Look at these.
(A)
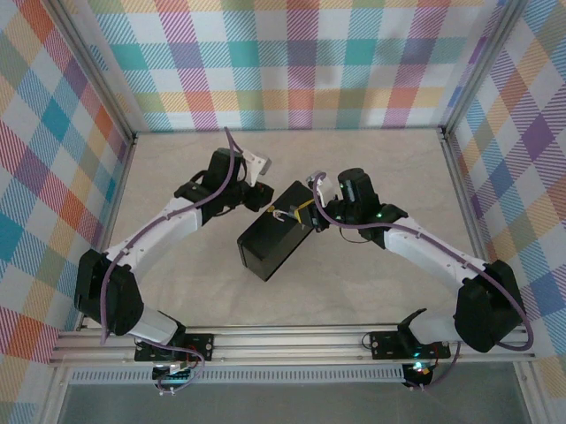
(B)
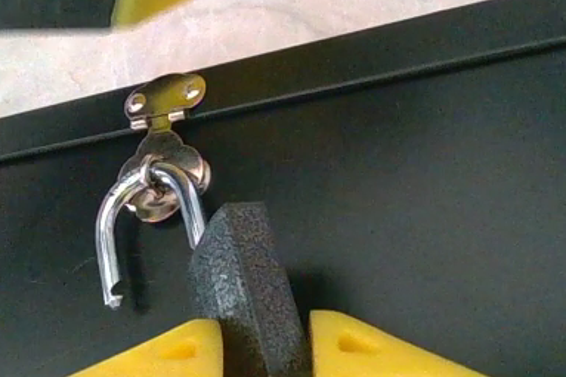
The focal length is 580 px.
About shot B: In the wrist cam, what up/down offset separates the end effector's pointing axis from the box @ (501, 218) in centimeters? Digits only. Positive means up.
1.5

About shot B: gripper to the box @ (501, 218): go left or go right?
right

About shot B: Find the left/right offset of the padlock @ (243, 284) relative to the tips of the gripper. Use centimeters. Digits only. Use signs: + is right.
-0.4

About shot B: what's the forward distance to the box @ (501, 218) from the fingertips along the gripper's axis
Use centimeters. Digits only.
1.5

